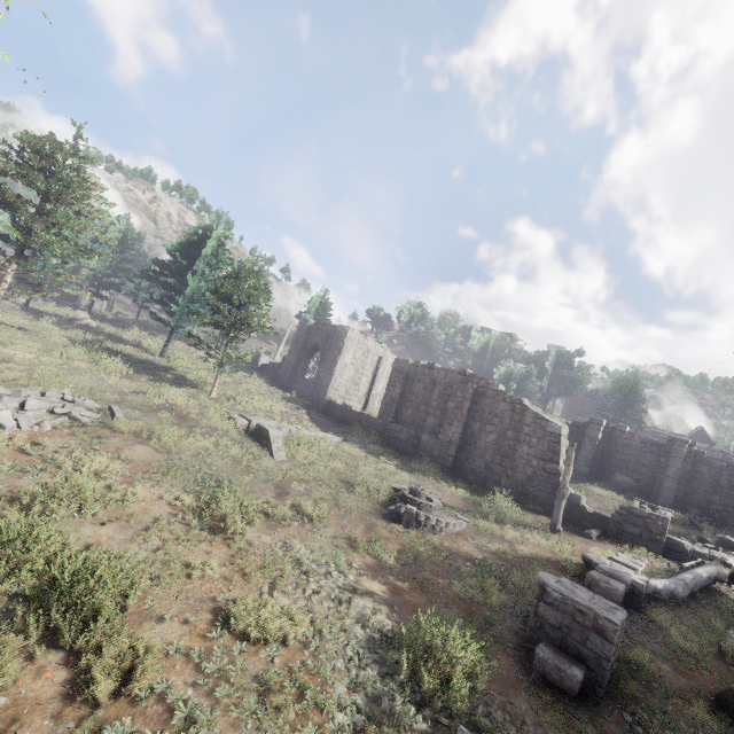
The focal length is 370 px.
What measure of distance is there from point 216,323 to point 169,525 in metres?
12.5

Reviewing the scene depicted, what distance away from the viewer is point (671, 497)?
21.1 metres

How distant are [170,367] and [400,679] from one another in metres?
22.1

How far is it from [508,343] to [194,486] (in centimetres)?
5754

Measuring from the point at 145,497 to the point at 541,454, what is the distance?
16.7 metres

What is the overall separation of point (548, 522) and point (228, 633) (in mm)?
13665

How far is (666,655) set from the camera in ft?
27.5

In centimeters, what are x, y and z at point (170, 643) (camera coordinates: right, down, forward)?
(-323, 455, 602)

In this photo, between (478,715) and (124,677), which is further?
(478,715)

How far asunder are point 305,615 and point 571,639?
5273mm

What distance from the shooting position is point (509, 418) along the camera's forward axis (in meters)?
19.5

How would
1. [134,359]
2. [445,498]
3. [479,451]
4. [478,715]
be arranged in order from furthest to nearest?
[134,359] > [479,451] > [445,498] > [478,715]

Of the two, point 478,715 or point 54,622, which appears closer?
point 54,622

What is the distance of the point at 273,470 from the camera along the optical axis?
14.0 meters

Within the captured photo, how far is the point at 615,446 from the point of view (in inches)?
942

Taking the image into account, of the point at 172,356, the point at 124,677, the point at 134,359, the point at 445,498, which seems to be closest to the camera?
the point at 124,677

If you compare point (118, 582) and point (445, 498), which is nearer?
point (118, 582)

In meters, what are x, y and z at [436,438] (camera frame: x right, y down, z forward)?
(4.09, 4.23, 21.66)

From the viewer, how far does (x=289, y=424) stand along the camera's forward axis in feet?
63.7

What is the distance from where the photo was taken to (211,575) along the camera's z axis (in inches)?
307

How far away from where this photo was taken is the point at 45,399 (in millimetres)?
11906

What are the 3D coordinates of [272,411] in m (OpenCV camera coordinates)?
(-5.73, 2.67, 22.22)

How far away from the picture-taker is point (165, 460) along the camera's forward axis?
38.3ft
